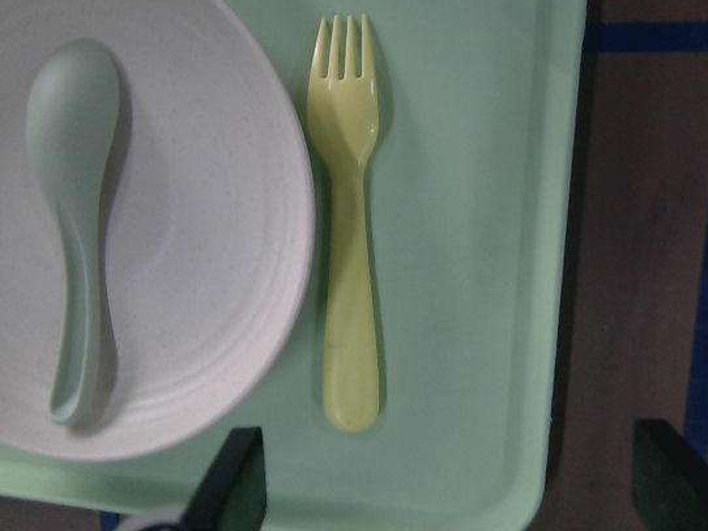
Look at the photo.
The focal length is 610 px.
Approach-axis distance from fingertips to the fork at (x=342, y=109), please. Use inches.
Measured along the approach axis, the fingertips are short of the fork at (x=342, y=109) by 2.4in.
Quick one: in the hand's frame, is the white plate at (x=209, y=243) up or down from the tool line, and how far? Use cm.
The up/down offset of the white plate at (x=209, y=243) from the tool axis, in the tool frame, is 4.0cm up.
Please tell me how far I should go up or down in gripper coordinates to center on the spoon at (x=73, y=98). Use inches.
The gripper's vertical error to the spoon at (x=73, y=98), expressed in its own frame, is 3.7in up.
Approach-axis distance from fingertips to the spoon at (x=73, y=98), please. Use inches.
Measured along the approach axis, the fingertips are short of the spoon at (x=73, y=98) by 2.6in.
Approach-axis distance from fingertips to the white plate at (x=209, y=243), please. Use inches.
Measured along the approach axis, the fingertips are short of the white plate at (x=209, y=243) by 3.0in.
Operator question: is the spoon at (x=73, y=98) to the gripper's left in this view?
Yes.
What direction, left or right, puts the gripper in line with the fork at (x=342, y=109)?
Compared with the jaws, the fork at (x=342, y=109) is off to the left.
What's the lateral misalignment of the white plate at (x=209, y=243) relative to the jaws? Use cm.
The sideways correction needed to align the end effector with the white plate at (x=209, y=243) is 8.6cm to the left.
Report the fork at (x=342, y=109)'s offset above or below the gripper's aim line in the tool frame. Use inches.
The TCP, moving up or down in gripper coordinates to center on the fork at (x=342, y=109), needs to go 3.6in up.
